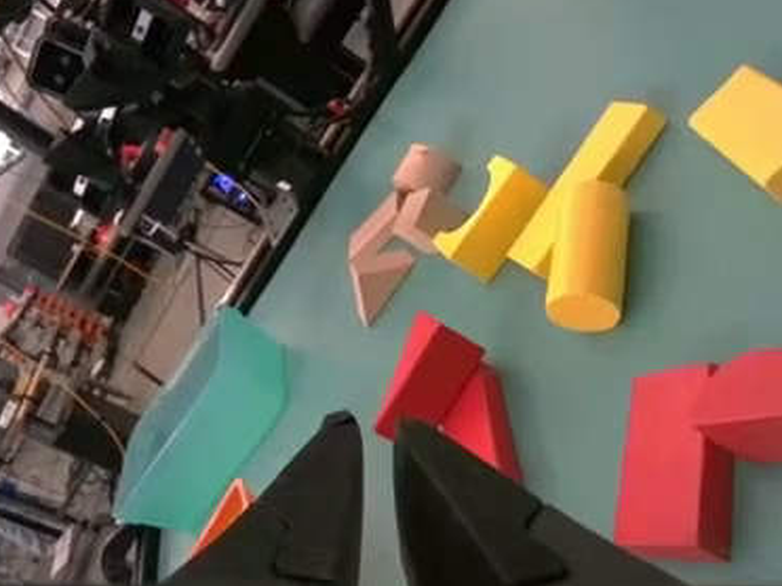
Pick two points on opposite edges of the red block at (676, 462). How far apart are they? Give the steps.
Real size ≈ 5.4 cm
Edge pixels: (671, 557), (681, 368)
Size in the image = √((681 − 671)² + (557 − 368)²) = 189 px
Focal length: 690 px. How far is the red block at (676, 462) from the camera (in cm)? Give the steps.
Distance from the camera = focal length × real size ÷ size in the image = 690 × 5.4 ÷ 189 = 19.7 cm
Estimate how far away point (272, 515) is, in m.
0.071
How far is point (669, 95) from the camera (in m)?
0.267
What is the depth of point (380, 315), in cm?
40.3
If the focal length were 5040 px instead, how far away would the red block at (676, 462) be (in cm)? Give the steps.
Distance from the camera = focal length × real size ÷ size in the image = 5040 × 5.4 ÷ 189 = 144.0 cm
